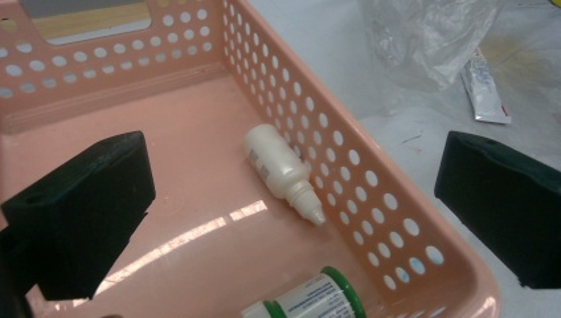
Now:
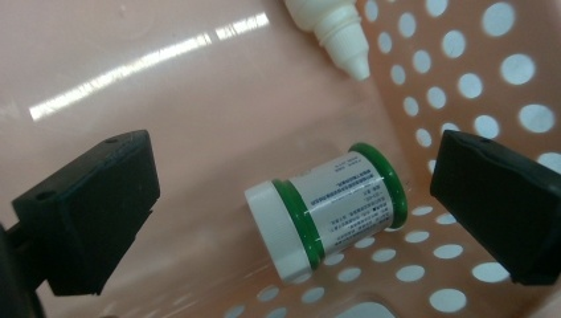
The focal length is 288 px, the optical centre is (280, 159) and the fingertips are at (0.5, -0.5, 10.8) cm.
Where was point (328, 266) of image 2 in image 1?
out of view
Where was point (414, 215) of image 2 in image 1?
out of view
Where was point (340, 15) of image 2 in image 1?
[299, 186]
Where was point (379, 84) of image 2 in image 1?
[336, 226]
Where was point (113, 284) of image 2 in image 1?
out of view
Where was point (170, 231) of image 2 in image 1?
out of view
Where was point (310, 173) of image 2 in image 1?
[289, 291]
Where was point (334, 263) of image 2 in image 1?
out of view
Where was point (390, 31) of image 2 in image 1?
[332, 192]
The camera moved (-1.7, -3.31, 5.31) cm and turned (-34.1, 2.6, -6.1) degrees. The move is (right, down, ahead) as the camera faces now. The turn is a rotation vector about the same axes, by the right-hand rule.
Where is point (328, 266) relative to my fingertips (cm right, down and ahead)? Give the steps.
Same point in image 1: out of view, so can't triangulate
Estimated depth ~ 11.5 cm
Right of the camera = (x - centre x) * depth / focal length = (328 - 280) * 11.5 / 288 = 1.9 cm
Down from the camera = (y - centre y) * depth / focal length = (266 - 159) * 11.5 / 288 = 4.3 cm
From the fingertips = (right, down, depth) - fingertips = (1.9, 4.3, 11.5) - (0.5, -0.5, 10.8) = (1.4, 4.8, 0.7) cm
Would closing now pinch that exact spot? no
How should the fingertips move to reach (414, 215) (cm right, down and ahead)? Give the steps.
Same point in image 1: out of view, so can't triangulate
Estimated depth ~ 12.4 cm
Right of the camera = (x - centre x) * depth / focal length = (414 - 280) * 12.4 / 288 = 5.8 cm
Down from the camera = (y - centre y) * depth / focal length = (215 - 159) * 12.4 / 288 = 2.4 cm
From the fingertips = (right, down, depth) - fingertips = (5.8, 2.4, 12.4) - (0.5, -0.5, 10.8) = (5.3, 2.9, 1.6) cm
Would closing now pinch that exact spot? no
